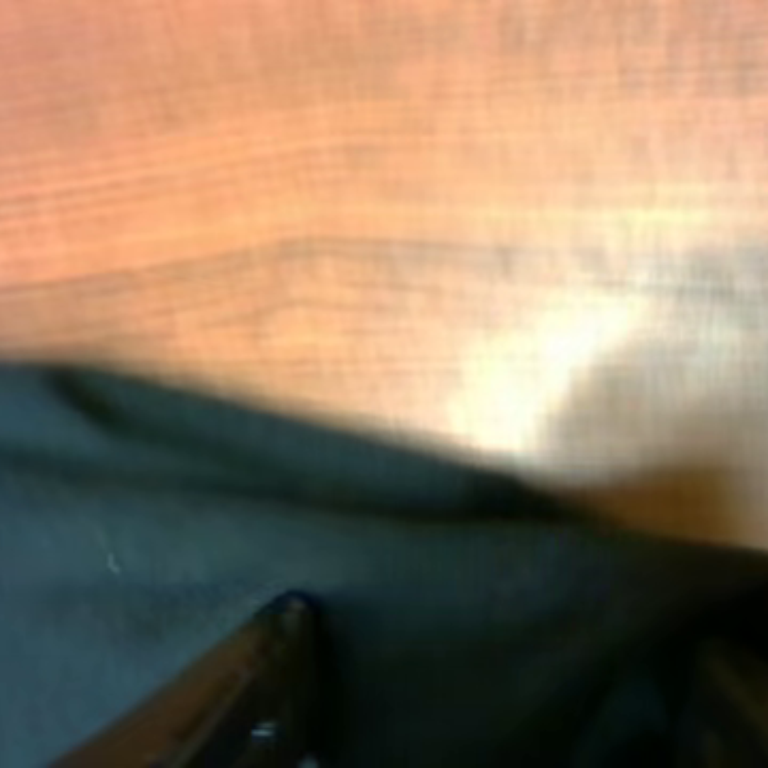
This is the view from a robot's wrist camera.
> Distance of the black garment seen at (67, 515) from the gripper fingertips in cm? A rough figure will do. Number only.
10
